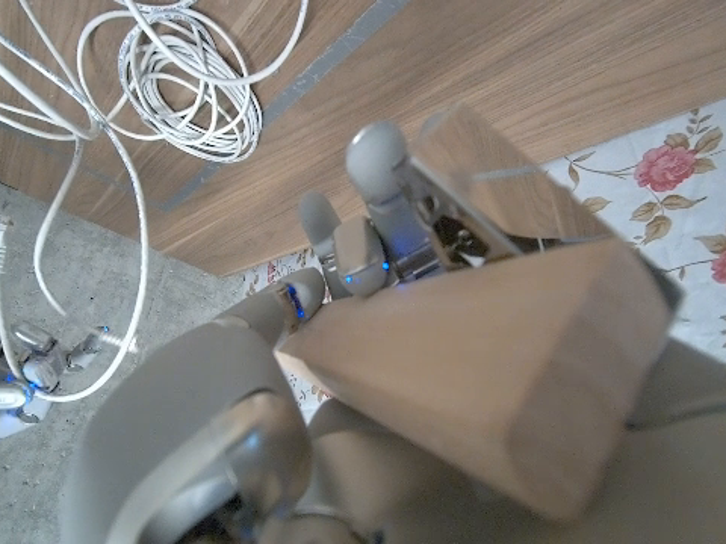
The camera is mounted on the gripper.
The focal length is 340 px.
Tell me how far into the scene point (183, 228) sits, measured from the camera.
It's 0.703m away.
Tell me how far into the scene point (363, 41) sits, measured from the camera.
It's 0.333m away.
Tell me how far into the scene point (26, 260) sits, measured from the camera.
It's 0.627m away.
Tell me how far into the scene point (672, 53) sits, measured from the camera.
It's 0.328m away.
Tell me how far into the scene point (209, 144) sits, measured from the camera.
It's 0.465m away.
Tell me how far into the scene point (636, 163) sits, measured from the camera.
It's 0.394m away.
